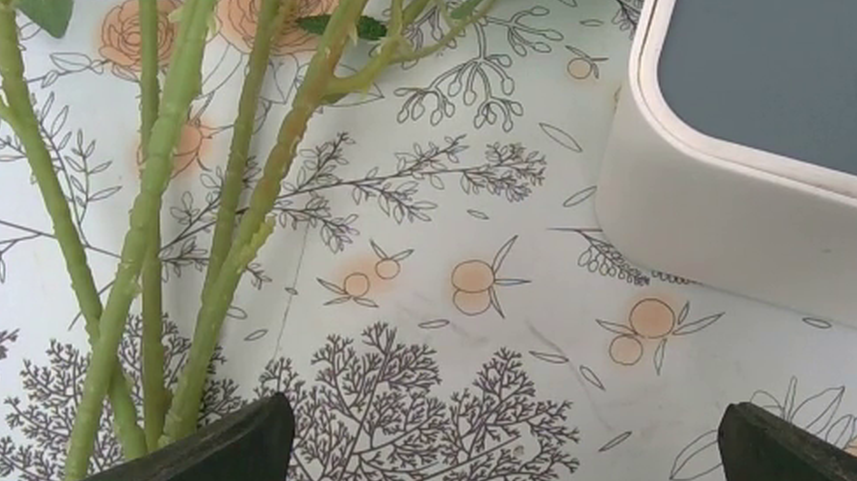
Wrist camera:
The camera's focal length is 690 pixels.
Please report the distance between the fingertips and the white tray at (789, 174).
7.5 cm
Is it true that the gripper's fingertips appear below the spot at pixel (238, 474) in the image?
no
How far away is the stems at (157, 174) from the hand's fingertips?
9.7 cm
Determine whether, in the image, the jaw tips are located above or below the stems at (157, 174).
below
